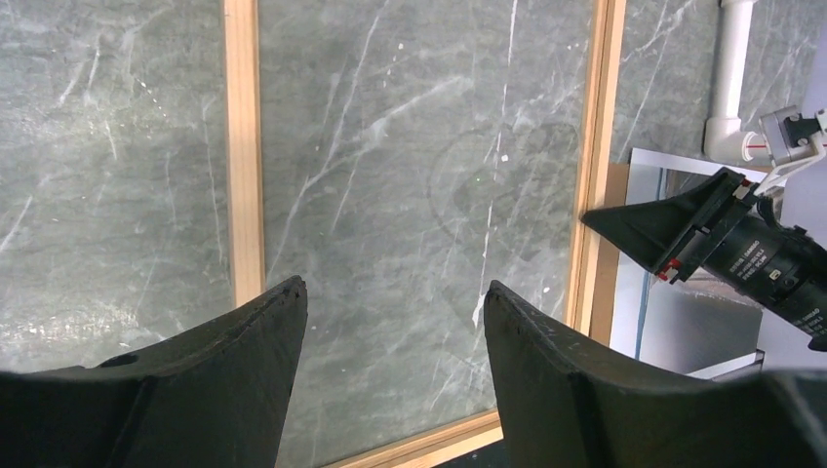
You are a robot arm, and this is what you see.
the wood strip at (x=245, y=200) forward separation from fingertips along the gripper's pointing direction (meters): 0.10
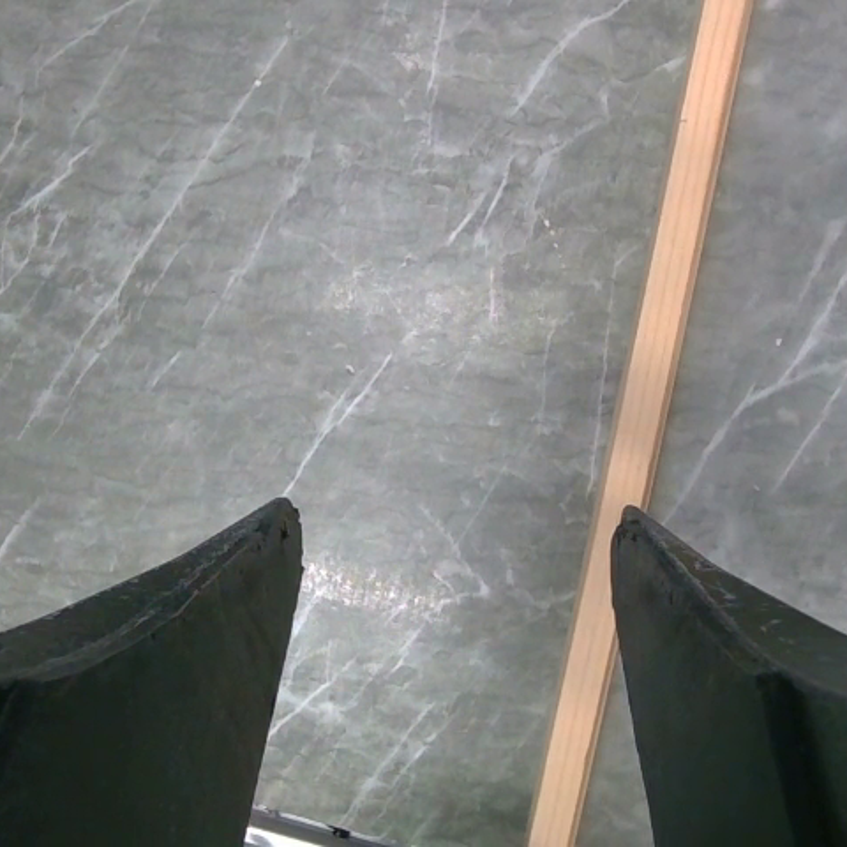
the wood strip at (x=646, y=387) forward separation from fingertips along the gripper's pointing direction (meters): 0.12
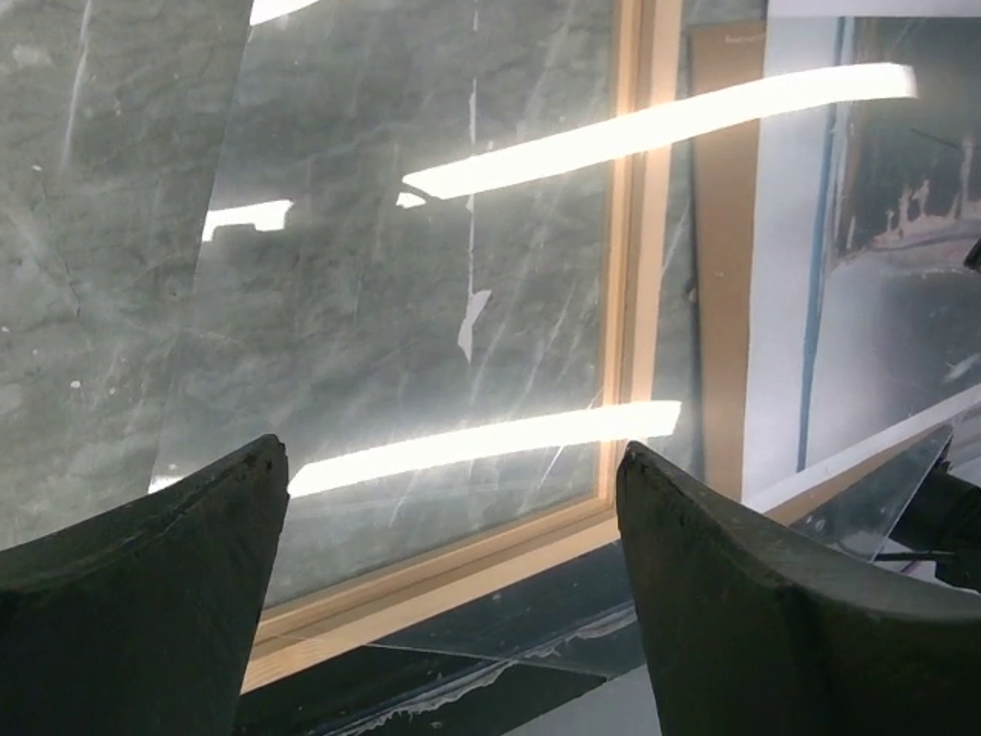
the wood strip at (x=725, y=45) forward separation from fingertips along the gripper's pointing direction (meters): 0.23
